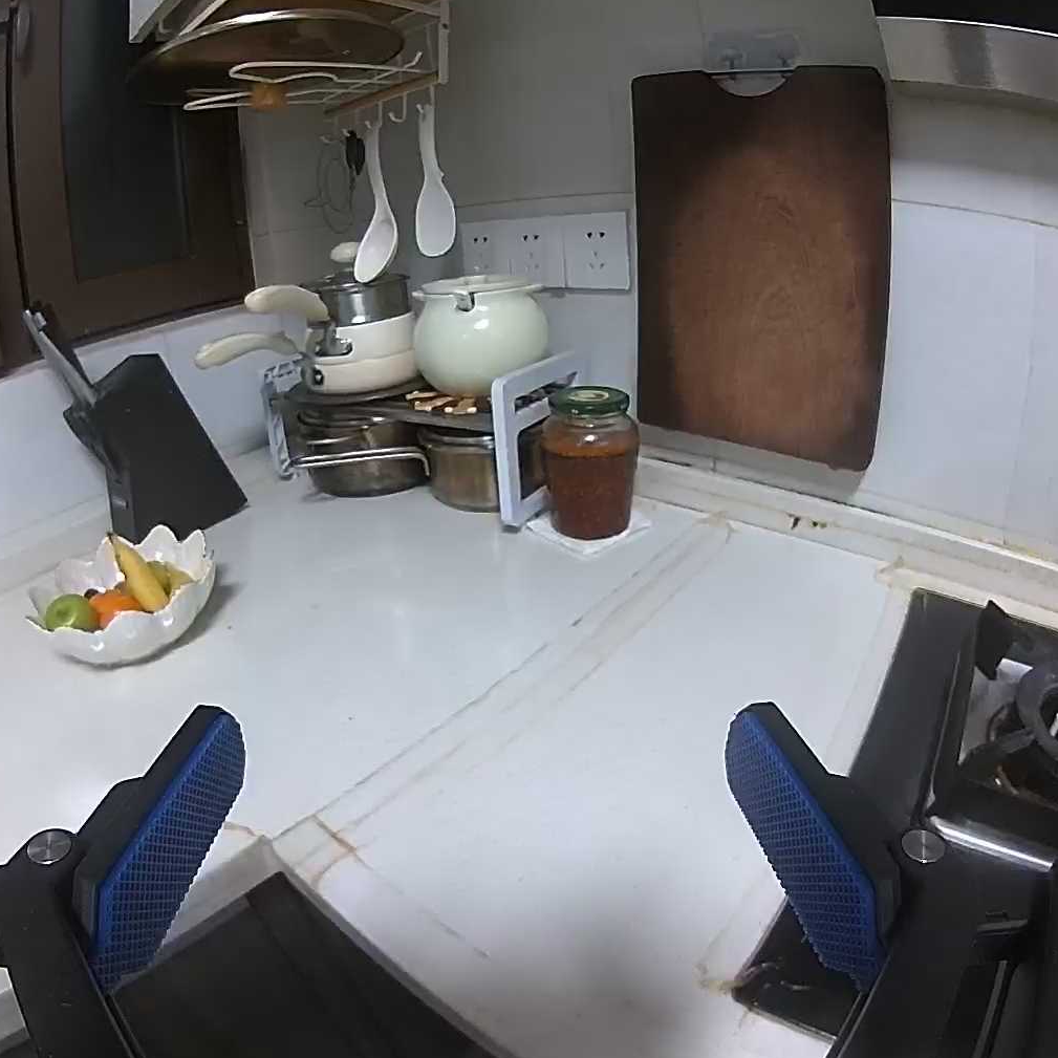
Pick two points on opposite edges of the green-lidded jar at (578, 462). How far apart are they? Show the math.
Real span: about 9.0 cm
Endpoints: (545, 462), (635, 462)
Span in the image = 635 - 545 = 90 px
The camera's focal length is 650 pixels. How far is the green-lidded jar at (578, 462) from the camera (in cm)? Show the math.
Distance = focal length * real span / span in the image = 650 * 9.0 / 90 = 65.0 cm
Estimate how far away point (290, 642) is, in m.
0.53
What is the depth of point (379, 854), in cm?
33.2
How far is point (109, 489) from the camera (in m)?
0.70
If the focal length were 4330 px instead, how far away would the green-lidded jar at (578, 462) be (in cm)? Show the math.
Distance = focal length * real span / span in the image = 4330 * 9.0 / 90 = 433.0 cm
